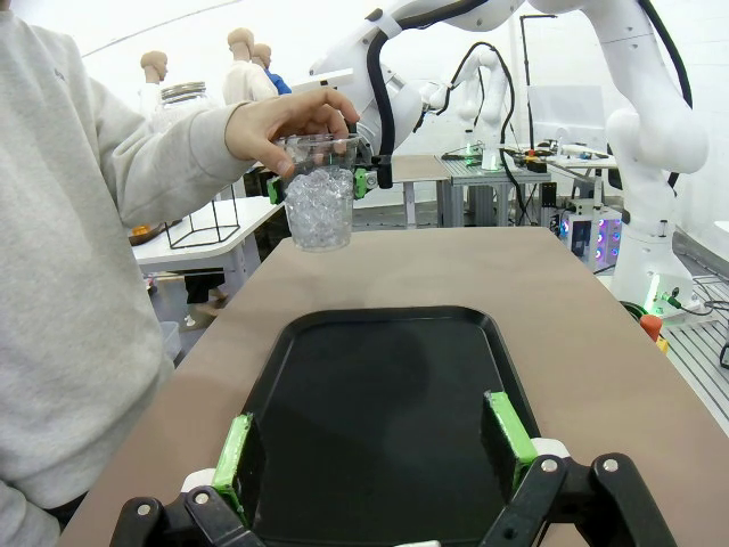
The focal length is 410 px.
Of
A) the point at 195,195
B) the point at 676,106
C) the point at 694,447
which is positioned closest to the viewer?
the point at 694,447

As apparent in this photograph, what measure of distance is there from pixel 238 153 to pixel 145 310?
24.6 centimetres

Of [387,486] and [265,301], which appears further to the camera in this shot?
[265,301]

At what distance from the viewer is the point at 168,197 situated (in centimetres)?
42.5

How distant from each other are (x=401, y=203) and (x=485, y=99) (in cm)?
201.6

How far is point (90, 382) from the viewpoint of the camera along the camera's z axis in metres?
0.352

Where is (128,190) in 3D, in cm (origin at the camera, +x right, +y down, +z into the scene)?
(-29.2, -12.5, 42.0)

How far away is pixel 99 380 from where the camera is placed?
365 millimetres

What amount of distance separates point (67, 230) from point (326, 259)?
47.9 centimetres

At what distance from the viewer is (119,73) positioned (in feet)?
10.898

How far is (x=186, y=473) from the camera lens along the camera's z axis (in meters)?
0.314

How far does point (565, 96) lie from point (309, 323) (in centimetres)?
224.0

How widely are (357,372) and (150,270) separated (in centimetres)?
70.4

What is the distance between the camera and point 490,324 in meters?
0.483

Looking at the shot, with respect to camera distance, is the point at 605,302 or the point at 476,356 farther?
the point at 605,302

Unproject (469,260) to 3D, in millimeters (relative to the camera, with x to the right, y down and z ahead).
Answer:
(168, -62, 703)

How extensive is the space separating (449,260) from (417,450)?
43.5 cm

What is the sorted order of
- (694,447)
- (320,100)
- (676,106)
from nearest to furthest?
(694,447) → (320,100) → (676,106)

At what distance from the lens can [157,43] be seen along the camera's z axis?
3236mm

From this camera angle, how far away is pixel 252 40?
6.580 feet

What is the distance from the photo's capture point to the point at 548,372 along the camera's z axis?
1.350ft

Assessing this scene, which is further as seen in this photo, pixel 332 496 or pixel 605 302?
pixel 605 302

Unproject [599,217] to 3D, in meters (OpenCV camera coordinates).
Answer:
(1.488, -0.519, 2.397)
